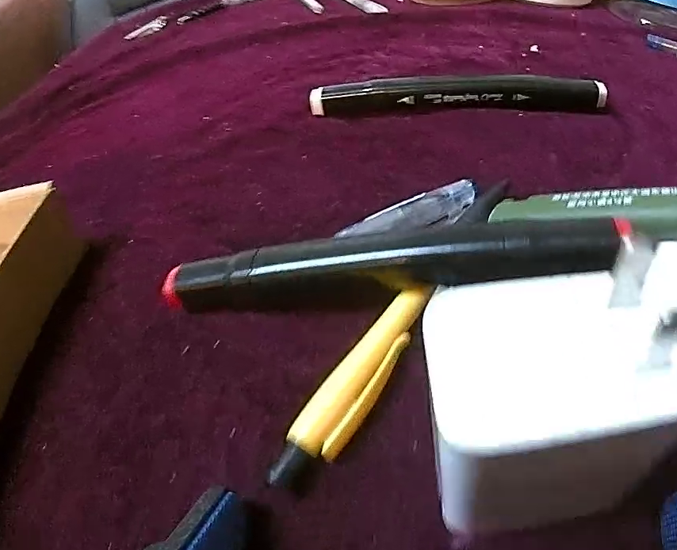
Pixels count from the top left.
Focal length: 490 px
1. Quick one: the surface at (133, 425) or the surface at (386, 102), which is farther out from the camera? Return JSON.
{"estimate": "surface at (386, 102)"}
2. Quick one: depth of the surface at (544, 258), in cm? Return JSON.
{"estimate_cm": 12.3}
3. Guess how far the surface at (150, 196) is from the lens. [cm] Return JSON.
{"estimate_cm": 22.1}
4. Compare the surface at (526, 482) with the surface at (131, 116): which one is closer to the camera? Return JSON.
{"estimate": "surface at (526, 482)"}
5. Estimate depth: the surface at (540, 418). [cm] Return JSON.
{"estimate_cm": 5.8}
6. I need the actual distance from the surface at (544, 258) to the surface at (526, 482), not the on-screen one. [cm] Return JSON.
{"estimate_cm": 7.1}
